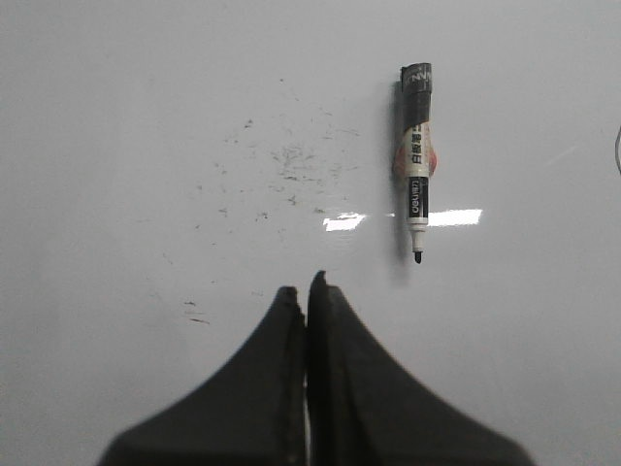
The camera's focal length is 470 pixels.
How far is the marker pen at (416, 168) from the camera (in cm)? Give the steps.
Physical size ≈ 13.5 cm
Opposite edges: (416, 64), (416, 260)
Size in pixels = 260 - 64 = 196 px
Depth = focal length · physical size / size in pixels = 470 · 13.5 / 196 = 32.4 cm
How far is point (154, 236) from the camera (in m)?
0.339
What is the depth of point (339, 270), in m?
0.340
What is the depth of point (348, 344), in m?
0.090
